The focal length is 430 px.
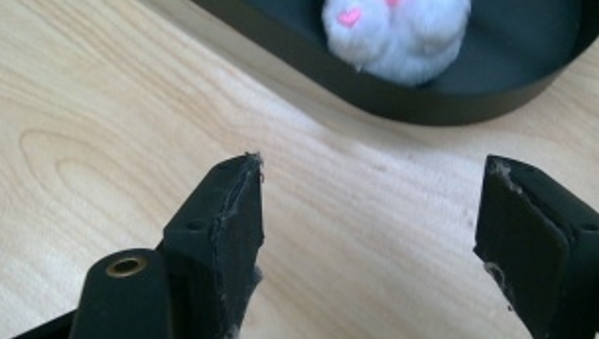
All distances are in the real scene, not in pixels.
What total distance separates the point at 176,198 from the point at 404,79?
10.1 centimetres

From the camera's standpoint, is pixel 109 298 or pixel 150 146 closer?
pixel 109 298

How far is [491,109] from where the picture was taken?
0.165 meters

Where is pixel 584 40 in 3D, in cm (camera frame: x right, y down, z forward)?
(12.2, -5.5, 17.2)

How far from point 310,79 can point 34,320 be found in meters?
0.141

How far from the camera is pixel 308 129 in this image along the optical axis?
0.182m

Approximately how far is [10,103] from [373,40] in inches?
6.15

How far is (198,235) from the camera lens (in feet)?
0.232

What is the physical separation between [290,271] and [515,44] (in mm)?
142

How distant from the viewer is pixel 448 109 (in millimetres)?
162

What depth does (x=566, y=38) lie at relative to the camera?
18.7cm

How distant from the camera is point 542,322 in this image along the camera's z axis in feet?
0.247

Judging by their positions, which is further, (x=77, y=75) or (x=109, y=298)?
(x=77, y=75)

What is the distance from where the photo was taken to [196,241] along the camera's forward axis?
7.1 cm

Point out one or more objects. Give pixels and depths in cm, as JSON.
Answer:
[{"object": "plush toy", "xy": [393, 2], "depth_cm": 14.3}, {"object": "black tray", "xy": [550, 44], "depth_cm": 18.6}]

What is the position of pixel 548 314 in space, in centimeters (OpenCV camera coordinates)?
(4.5, 2.6, 7.3)

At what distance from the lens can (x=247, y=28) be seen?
0.188 metres

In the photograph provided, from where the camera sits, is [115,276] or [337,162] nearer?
[115,276]
